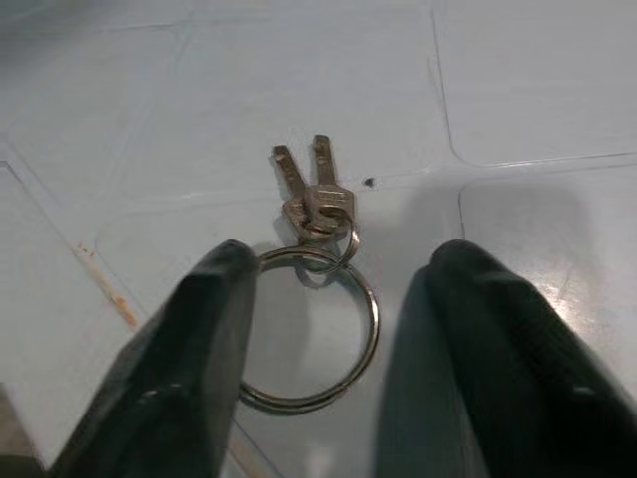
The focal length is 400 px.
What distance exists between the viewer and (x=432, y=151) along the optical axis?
129 millimetres

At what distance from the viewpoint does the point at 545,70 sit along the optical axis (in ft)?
0.480

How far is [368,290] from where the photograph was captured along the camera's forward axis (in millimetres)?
105

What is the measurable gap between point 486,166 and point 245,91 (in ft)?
0.298

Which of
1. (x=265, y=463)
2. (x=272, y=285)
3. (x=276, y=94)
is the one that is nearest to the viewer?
(x=265, y=463)

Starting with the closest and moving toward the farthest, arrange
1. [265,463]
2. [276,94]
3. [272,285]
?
[265,463], [272,285], [276,94]

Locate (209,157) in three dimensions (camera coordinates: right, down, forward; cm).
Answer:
(-3.8, -2.7, 13.8)

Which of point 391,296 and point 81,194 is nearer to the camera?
point 391,296

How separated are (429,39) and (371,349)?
130mm

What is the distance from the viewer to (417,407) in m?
0.090

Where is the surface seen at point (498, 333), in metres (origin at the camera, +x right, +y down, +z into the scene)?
(0.031, 0.017, 0.068)

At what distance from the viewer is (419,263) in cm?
11.1

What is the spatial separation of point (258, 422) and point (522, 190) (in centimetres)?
9.7

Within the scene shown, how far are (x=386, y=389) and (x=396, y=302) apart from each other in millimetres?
22

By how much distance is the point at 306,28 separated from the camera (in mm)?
173

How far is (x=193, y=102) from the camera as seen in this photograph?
0.497 feet

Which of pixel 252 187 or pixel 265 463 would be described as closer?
pixel 265 463

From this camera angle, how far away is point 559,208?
0.379 ft

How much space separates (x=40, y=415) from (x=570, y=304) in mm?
133

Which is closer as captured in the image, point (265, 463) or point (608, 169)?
point (265, 463)

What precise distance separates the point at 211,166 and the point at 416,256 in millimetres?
74

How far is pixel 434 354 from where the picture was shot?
0.316 ft

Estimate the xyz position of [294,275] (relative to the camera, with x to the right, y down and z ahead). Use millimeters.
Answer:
(-7, 11, 111)
